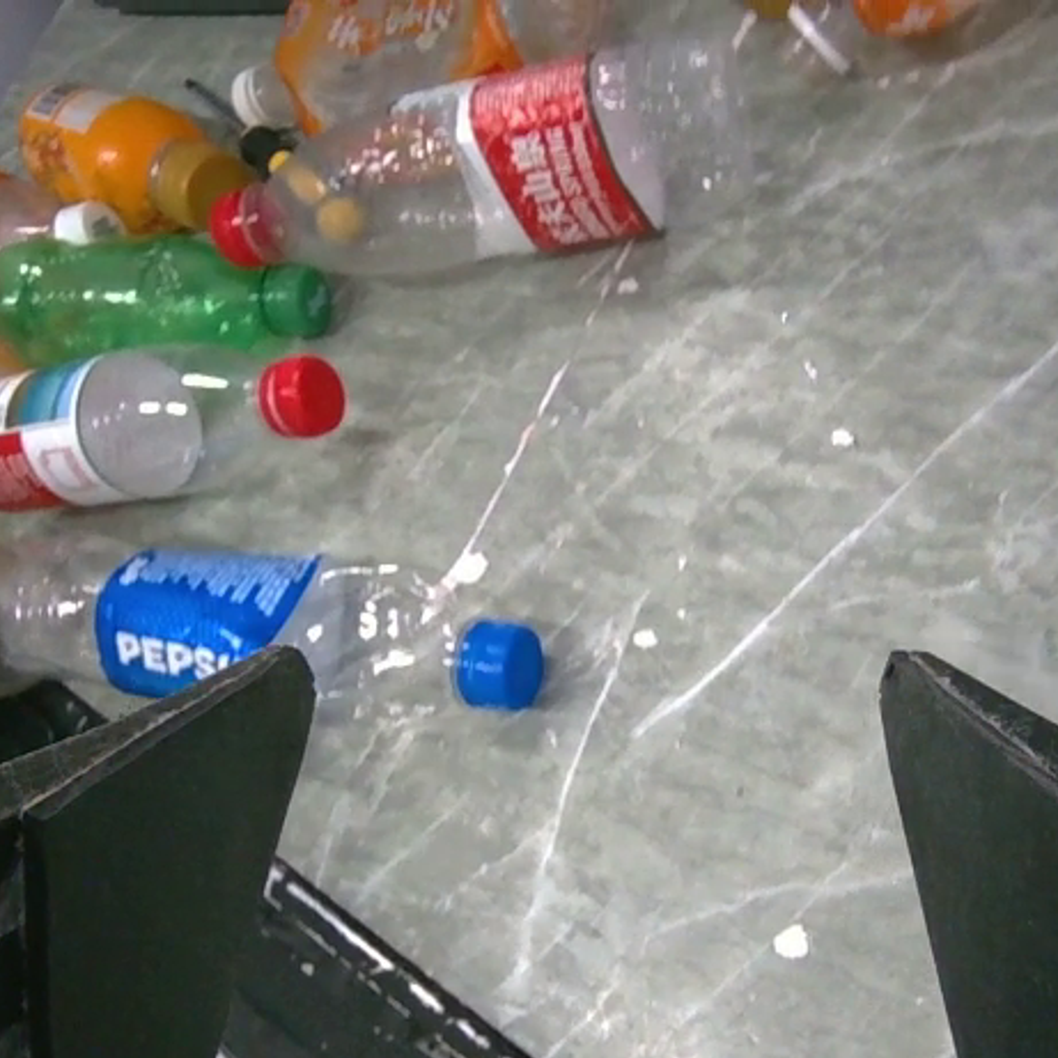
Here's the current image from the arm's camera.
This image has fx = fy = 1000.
If a tool sweeps the green bottle near (83, 299) leftward in the camera image, does the green bottle near (83, 299) get closer to the red cap near (301, 391)?
no
Is it true or false that the red cap near (301, 391) lies on the side of the green bottle near (83, 299) opposite the right?
false
